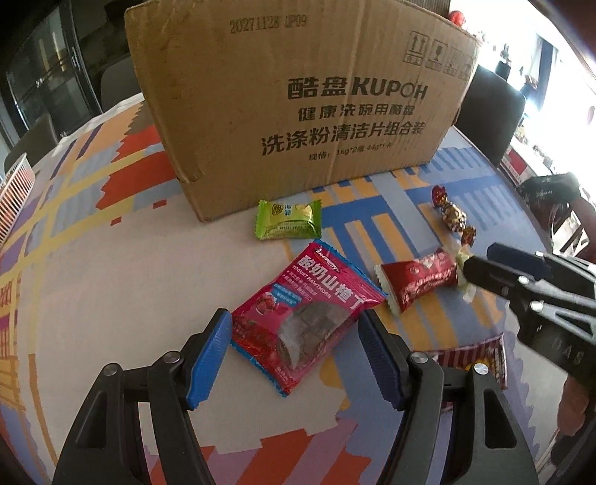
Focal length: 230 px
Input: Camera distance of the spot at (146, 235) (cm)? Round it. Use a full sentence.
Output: The distance from the camera to the spot at (146, 235) is 15 cm.
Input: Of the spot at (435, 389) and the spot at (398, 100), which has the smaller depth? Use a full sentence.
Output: Comparing the spot at (435, 389) and the spot at (398, 100), the smaller distance from the camera belongs to the spot at (435, 389).
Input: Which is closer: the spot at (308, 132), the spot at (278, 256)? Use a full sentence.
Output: Between the spot at (278, 256) and the spot at (308, 132), the nearer to the camera turns out to be the spot at (308, 132).
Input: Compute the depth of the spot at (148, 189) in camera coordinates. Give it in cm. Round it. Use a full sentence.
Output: In camera coordinates, the spot at (148, 189) has a depth of 18 cm.
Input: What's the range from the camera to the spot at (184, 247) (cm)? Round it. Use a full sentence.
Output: The spot at (184, 247) lies at roughly 15 cm from the camera.
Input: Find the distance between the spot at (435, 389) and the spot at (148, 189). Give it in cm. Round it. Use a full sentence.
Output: From the spot at (435, 389) to the spot at (148, 189) it is 25 cm.
